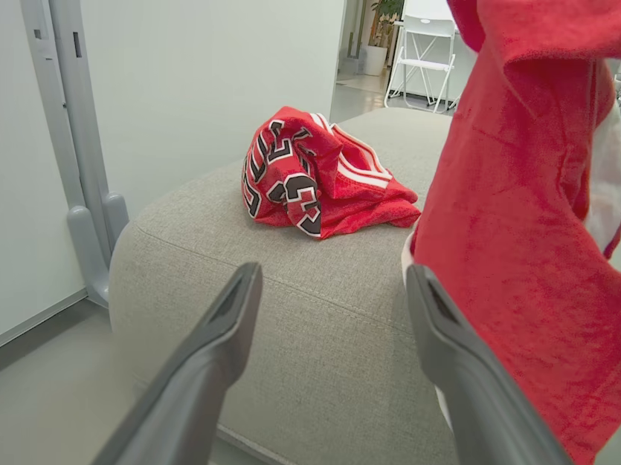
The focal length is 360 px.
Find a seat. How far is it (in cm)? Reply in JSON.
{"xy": [427, 24], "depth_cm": 280.8}
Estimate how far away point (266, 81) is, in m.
0.971
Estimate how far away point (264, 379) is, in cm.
38.0
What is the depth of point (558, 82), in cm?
16.7
